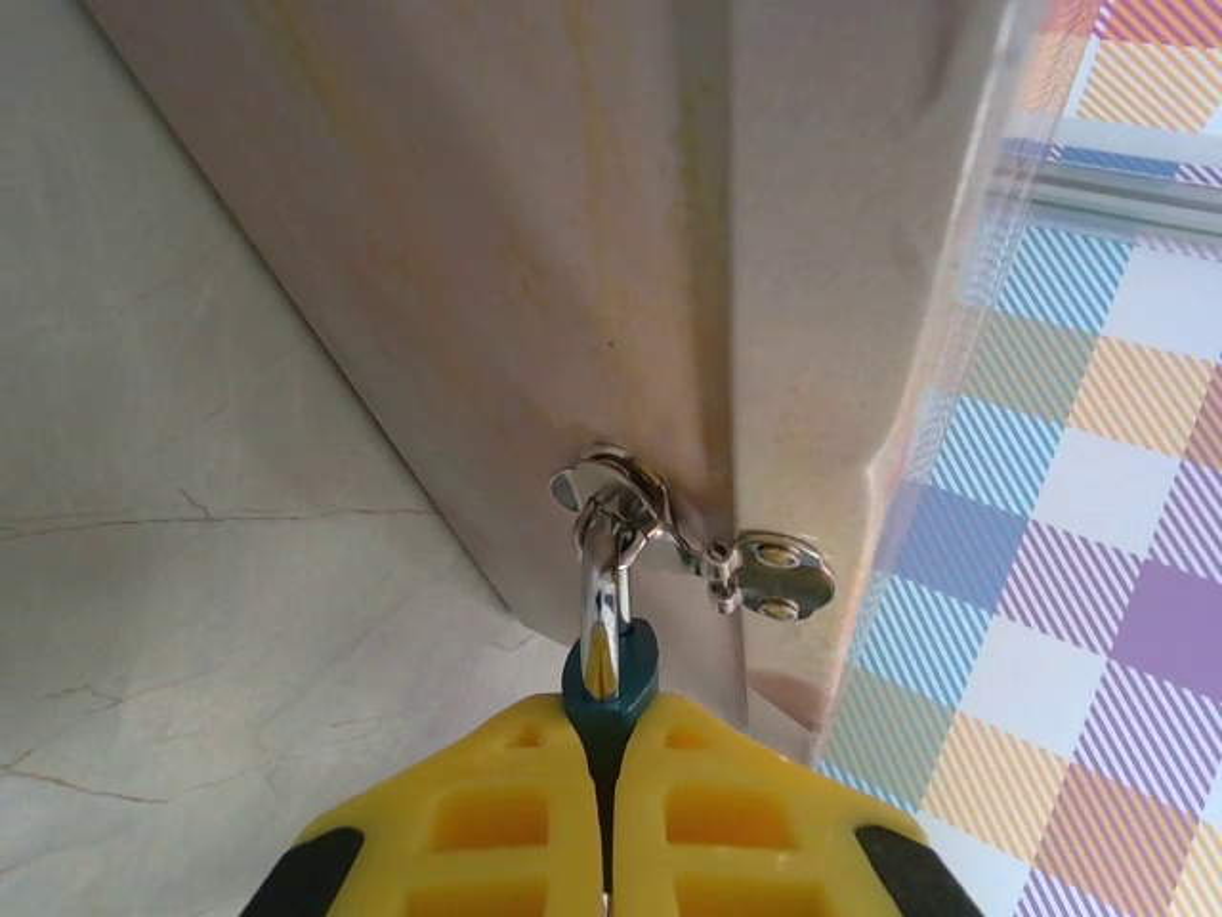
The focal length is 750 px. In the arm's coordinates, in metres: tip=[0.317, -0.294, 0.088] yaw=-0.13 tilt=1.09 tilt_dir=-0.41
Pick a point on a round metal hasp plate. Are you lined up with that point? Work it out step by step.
Round metal hasp plate: pixel (781, 575)
Where the gripper would land if it went straight down: (231, 555)
Offset right in the picture ~ 0.021 m
Offset up in the picture ~ 0.017 m, ignoring height (the point only appears below the landing spot because of the viewpoint)
Picture right, in the arm's axes = (cos(yaw), sin(yaw)) = (cos(-0.13), sin(-0.13)) = (0.992, -0.130)
Picture up, in the arm's axes = (-sin(yaw), cos(yaw)) = (0.130, 0.992)
Move = offset right * picture right + offset up * picture up = 0.021 * (0.992, -0.130) + 0.017 * (0.130, 0.992) = (0.023, 0.014) m
Target = tip + move = (0.317, -0.294) + (0.023, 0.014) = (0.340, -0.280) m
Distance to move = sqrt(0.023**2 + 0.014**2) = 0.027 m
Lined up (within 0.02 m)? 0.027 >= 0.02, so no
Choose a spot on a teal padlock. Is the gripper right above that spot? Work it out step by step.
Teal padlock: pixel (611, 681)
Where the gripper would land if it went straight down: (231, 555)
Offset right in the picture ~ 0.000 m
Offset up in the picture ~ 0.014 m, ignoring height (the point only appears below the landing spot because of the viewpoint)
Picture right, in the arm's axes = (cos(yaw), sin(yaw)) = (cos(-0.13), sin(-0.13)) = (0.992, -0.130)
Picture up, in the arm's axes = (-sin(yaw), cos(yaw)) = (0.130, 0.992)
Move = offset right * picture right + offset up * picture up = 0.000 * (0.992, -0.130) + 0.014 * (0.130, 0.992) = (0.002, 0.014) m
Target = tip + move = (0.317, -0.294) + (0.002, 0.014) = (0.319, -0.280) m
Distance to move = sqrt(0.002**2 + 0.014**2) = 0.014 m
Lined up (within 0.02 m)? 0.014 < 0.02, so yes
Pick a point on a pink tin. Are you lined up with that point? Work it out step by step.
Pink tin: pixel (575, 287)
Where the gripper would land if it went straight down: (231, 555)
Offset right in the picture ~ 0.014 m
Offset up in the picture ~ 0.053 m
Picture right, in the arm's axes = (cos(yaw), sin(yaw)) = (cos(-0.13), sin(-0.13)) = (0.992, -0.130)
Picture up, in the arm's axes = (-sin(yaw), cos(yaw)) = (0.130, 0.992)
Move = offset right * picture right + offset up * picture up = 0.014 * (0.992, -0.130) + 0.053 * (0.130, 0.992) = (0.021, 0.051) m
Target = tip + move = (0.317, -0.294) + (0.021, 0.051) = (0.338, -0.243) m
Distance to move = sqrt(0.021**2 + 0.051**2) = 0.055 m
Lined up (within 0.02 m)? 0.055 >= 0.02, so no
